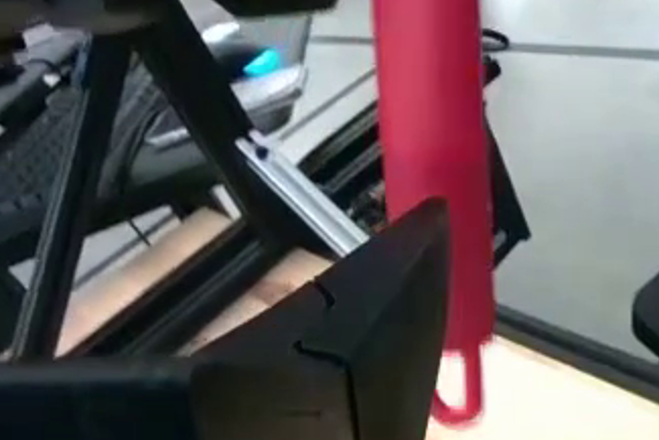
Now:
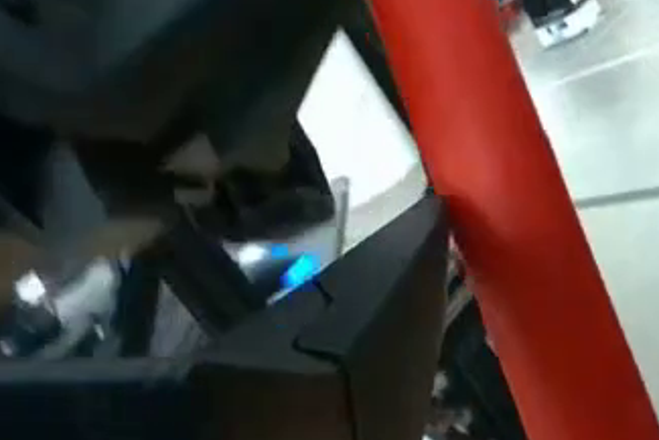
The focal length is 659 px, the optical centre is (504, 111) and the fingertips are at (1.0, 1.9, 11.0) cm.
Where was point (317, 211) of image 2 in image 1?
[309, 4]
